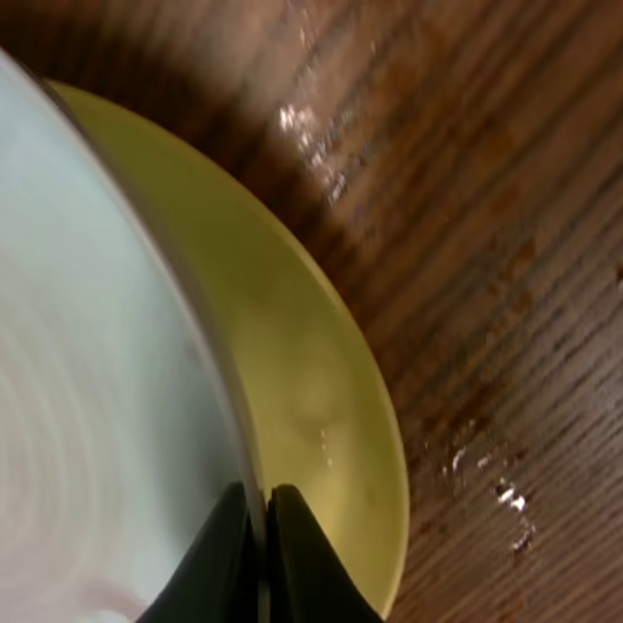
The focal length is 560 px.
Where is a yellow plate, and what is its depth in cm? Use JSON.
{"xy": [321, 404], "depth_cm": 12.4}
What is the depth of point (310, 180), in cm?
11.4
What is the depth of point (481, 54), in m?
0.100
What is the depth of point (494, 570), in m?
0.136
